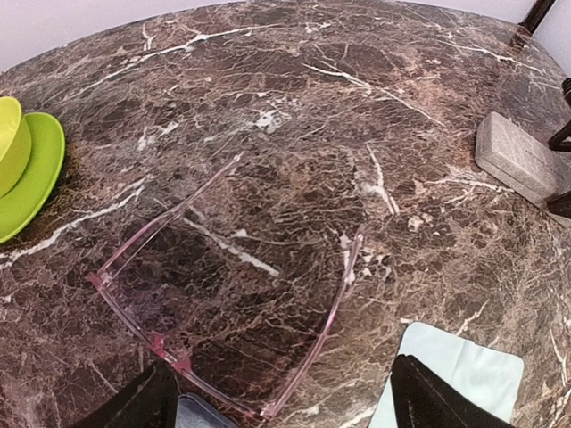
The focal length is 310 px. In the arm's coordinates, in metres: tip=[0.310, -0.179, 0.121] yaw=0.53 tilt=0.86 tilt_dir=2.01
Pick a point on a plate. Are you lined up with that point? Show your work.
Plate: at (40, 169)
Spot straight below the gripper: (269, 362)
Gap right in the picture ≈ -0.221 m
Gap up in the picture ≈ 0.149 m
Picture right, in the arm's axes = (cos(yaw), sin(yaw)) = (cos(0.53), sin(0.53)) = (0.863, 0.506)
Picture up, in the arm's axes = (-sin(yaw), cos(yaw)) = (-0.506, 0.863)
Move = gap right * picture right + gap up * picture up = -0.221 * (0.863, 0.506) + 0.149 * (-0.506, 0.863) = (-0.266, 0.017) m
Target = tip + move = (0.310, -0.179) + (-0.266, 0.017) = (0.044, -0.162) m
Length of the move = sqrt((-0.266)^2 + 0.017^2) = 0.267 m
Lined up (within 0.02 m)? 0.267 >= 0.02, so no
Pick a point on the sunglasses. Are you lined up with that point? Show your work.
Sunglasses: at (346, 275)
Spot straight below the gripper: (269, 362)
Gap right in the picture ≈ 0.057 m
Gap up in the picture ≈ 0.062 m
Picture right, in the arm's axes = (cos(yaw), sin(yaw)) = (cos(0.53), sin(0.53)) = (0.863, 0.506)
Picture up, in the arm's axes = (-sin(yaw), cos(yaw)) = (-0.506, 0.863)
Move = gap right * picture right + gap up * picture up = 0.057 * (0.863, 0.506) + 0.062 * (-0.506, 0.863) = (0.018, 0.082) m
Target = tip + move = (0.310, -0.179) + (0.018, 0.082) = (0.328, -0.097) m
Length of the move = sqrt(0.018^2 + 0.082^2) = 0.084 m
Lined up (within 0.02 m)? 0.084 >= 0.02, so no
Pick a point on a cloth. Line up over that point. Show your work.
Cloth: at (455, 369)
Spot straight below the gripper: (269, 362)
Gap right in the picture ≈ 0.146 m
Gap up in the picture ≈ -0.020 m
Picture right, in the arm's axes = (cos(yaw), sin(yaw)) = (cos(0.53), sin(0.53)) = (0.863, 0.506)
Picture up, in the arm's axes = (-sin(yaw), cos(yaw)) = (-0.506, 0.863)
Move = gap right * picture right + gap up * picture up = 0.146 * (0.863, 0.506) + (-0.020) * (-0.506, 0.863) = (0.136, 0.057) m
Target = tip + move = (0.310, -0.179) + (0.136, 0.057) = (0.446, -0.122) m
Length of the move = sqrt(0.136^2 + 0.057^2) = 0.147 m
Already lined up (within 0.02 m)? 0.147 >= 0.02, so no
